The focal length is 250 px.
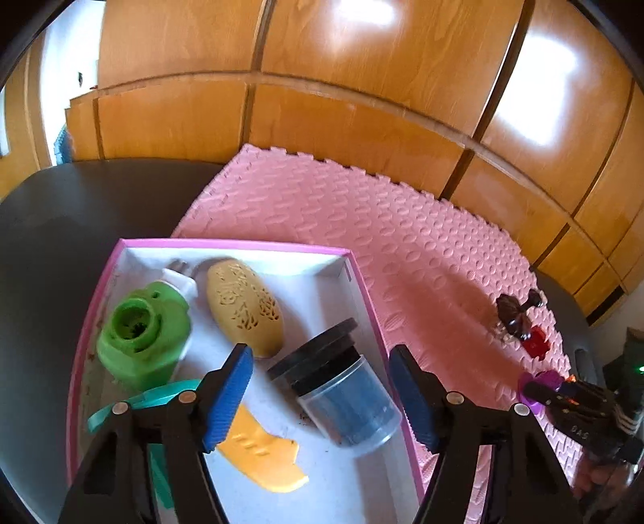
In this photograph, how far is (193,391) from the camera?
2.92 inches

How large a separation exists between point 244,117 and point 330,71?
0.16 m

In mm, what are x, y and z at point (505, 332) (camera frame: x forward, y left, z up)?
(239, -229, -63)

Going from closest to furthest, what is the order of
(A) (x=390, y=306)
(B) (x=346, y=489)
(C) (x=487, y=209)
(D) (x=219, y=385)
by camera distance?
(D) (x=219, y=385) < (B) (x=346, y=489) < (A) (x=390, y=306) < (C) (x=487, y=209)

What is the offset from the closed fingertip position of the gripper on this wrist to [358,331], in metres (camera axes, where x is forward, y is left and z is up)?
(0.047, -0.028, -0.001)

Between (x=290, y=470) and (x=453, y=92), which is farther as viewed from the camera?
(x=453, y=92)

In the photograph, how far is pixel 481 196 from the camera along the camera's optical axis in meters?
0.40

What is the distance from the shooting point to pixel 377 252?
0.26 m

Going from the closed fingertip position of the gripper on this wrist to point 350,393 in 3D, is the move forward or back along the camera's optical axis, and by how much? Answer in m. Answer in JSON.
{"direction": "back", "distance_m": 0.018}

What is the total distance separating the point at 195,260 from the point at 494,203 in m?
0.54

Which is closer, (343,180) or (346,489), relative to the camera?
(346,489)

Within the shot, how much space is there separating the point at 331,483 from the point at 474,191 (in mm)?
511

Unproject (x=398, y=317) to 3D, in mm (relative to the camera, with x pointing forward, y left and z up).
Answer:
(213, -70, -32)

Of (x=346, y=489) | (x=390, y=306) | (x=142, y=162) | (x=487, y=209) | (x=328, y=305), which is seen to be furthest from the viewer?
(x=487, y=209)

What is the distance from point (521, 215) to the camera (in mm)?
410

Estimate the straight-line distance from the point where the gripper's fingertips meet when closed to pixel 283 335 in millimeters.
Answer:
29

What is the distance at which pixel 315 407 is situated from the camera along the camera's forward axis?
114 millimetres

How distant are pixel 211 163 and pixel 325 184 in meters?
0.21

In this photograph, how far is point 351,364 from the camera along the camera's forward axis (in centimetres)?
11.8

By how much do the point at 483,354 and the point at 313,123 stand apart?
0.40 m

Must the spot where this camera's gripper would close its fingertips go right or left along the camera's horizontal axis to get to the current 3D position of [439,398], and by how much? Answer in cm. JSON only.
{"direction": "right", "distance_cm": 4.2}

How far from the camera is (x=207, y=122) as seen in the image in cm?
33.9

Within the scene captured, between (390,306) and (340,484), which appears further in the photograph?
(390,306)

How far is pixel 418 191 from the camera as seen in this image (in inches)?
16.48

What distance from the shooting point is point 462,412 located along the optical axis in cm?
6.3

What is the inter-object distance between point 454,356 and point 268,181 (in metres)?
0.29

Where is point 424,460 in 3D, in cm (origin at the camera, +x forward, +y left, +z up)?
(13.3, -7.6, -12.9)
